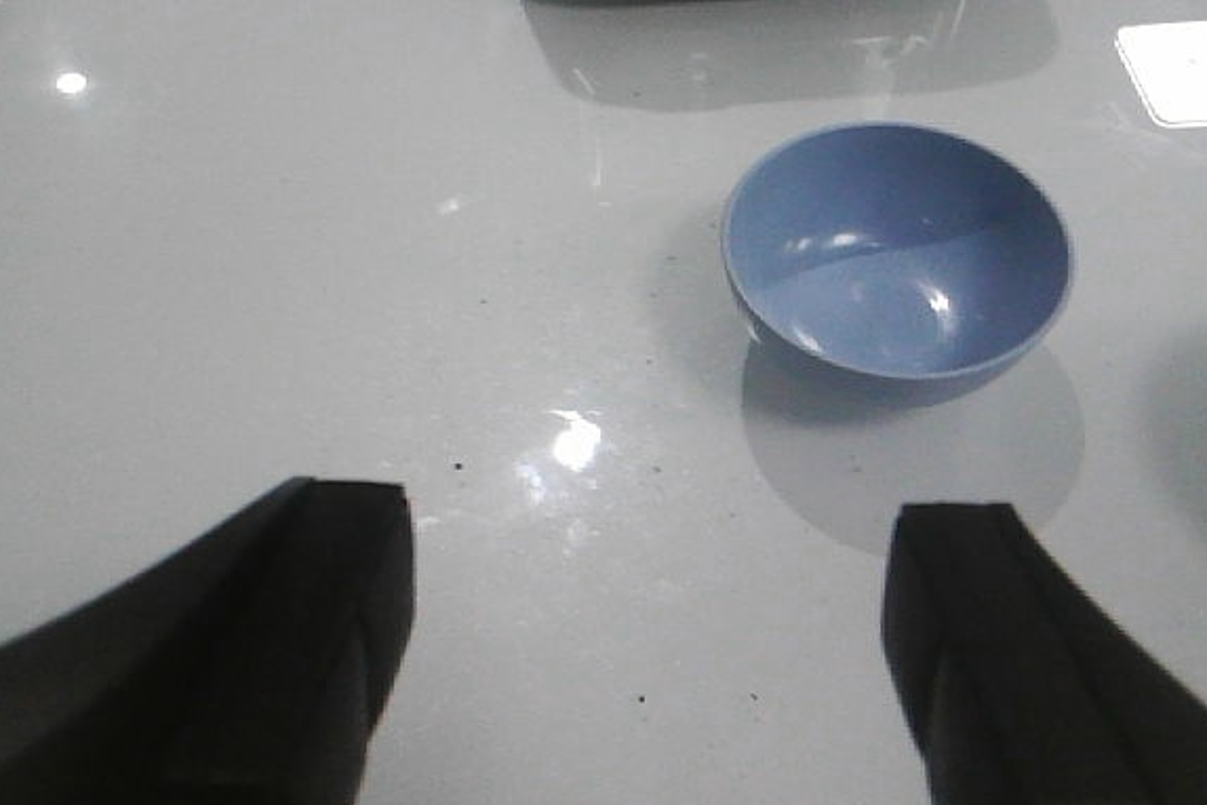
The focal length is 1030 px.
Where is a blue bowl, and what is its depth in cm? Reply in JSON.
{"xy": [900, 264], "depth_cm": 45.9}
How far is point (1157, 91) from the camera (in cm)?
53.2
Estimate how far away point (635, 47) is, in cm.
56.4
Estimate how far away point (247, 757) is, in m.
0.076
